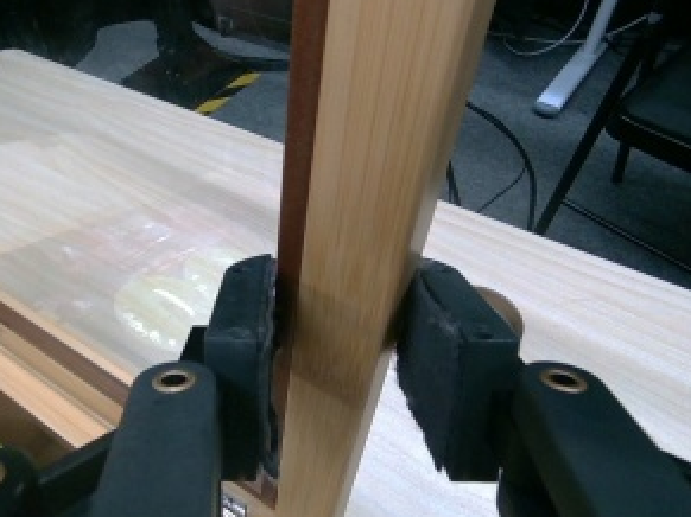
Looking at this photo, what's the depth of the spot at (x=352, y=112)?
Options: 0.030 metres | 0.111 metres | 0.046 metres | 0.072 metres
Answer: 0.072 metres
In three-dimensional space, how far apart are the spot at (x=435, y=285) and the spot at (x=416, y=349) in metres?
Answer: 0.011 metres
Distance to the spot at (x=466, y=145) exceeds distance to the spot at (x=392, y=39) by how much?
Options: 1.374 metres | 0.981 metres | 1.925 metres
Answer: 1.374 metres
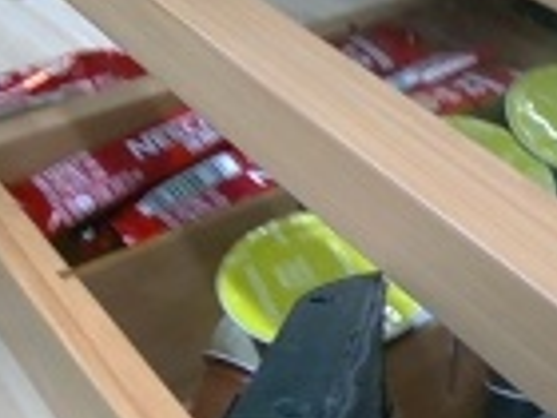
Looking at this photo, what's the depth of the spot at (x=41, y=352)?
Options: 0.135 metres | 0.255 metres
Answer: 0.255 metres
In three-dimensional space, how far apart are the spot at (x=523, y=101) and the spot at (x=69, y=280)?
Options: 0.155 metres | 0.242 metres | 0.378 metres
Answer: 0.155 metres
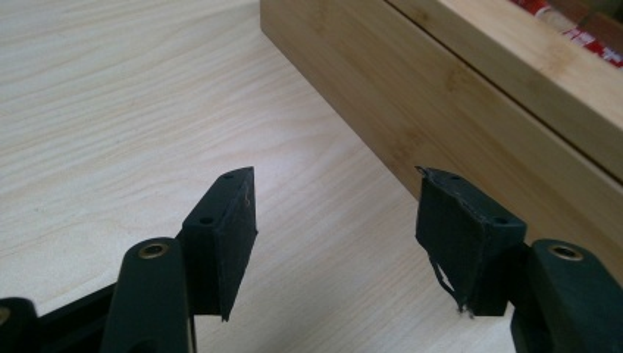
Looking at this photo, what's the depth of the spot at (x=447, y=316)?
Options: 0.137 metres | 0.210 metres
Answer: 0.137 metres
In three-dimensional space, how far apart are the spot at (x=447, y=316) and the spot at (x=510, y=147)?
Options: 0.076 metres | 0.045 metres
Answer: 0.076 metres
